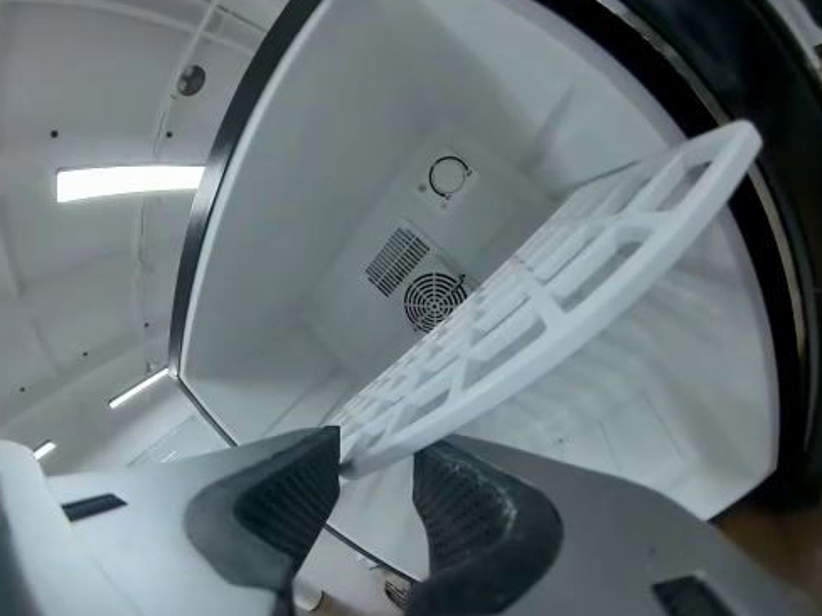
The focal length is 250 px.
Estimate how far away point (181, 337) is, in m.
0.193
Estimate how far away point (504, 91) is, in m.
0.110
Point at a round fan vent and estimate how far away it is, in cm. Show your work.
Location: (432, 297)
Edges: (407, 319), (452, 278)
Span in the image = sqrt((452 - 407)**2 + (319 - 278)**2) = 61 px
Real span ~ 7.7 cm
Distance = focal length * real span / span in the image = 250 * 7.7 / 61 = 31.6 cm
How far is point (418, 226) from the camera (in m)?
0.293
